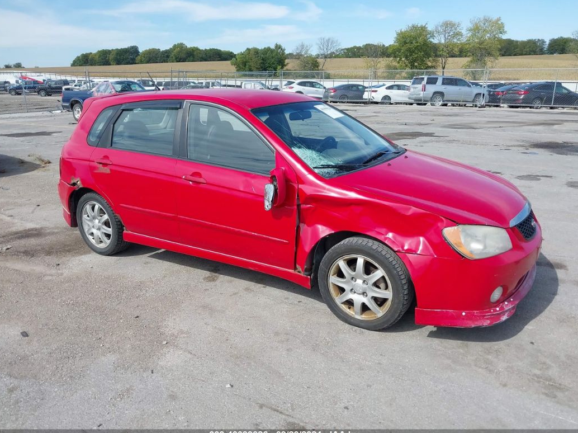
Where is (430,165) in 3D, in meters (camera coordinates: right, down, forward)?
(1.21, -0.43, 4.33)

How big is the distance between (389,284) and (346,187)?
0.74 m

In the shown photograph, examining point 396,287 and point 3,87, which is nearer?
point 396,287

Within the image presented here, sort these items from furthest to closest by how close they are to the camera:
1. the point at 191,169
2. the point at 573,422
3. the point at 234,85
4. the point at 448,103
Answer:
the point at 234,85
the point at 448,103
the point at 191,169
the point at 573,422

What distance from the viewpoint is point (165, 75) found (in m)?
66.7

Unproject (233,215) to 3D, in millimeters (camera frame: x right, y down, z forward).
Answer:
(-446, -7, 4071)

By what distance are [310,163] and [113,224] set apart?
2270 millimetres

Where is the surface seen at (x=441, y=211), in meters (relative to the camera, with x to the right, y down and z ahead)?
(1.00, -0.04, 3.34)

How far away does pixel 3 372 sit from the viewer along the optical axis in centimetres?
326

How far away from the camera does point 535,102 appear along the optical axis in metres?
26.0

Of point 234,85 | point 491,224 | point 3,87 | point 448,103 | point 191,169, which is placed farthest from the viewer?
point 3,87

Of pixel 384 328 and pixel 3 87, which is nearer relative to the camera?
pixel 384 328

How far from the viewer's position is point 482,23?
6062cm

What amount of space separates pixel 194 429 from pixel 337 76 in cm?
4352

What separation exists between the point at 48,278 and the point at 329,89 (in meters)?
29.5

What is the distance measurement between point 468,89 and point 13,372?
28476mm

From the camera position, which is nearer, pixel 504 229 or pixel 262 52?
pixel 504 229

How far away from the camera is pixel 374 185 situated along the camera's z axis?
3.64 meters

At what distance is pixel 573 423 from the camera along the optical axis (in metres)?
2.68

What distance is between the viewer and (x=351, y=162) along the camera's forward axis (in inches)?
162

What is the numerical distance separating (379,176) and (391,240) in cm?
63

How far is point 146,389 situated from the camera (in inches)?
121

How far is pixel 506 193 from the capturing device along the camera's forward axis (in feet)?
13.0
